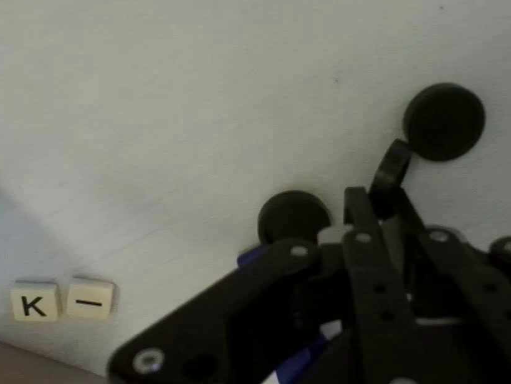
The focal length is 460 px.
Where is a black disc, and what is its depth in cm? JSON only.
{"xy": [444, 116], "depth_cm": 17.6}
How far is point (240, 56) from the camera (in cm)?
16.2
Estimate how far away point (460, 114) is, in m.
0.177
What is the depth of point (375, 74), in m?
0.171
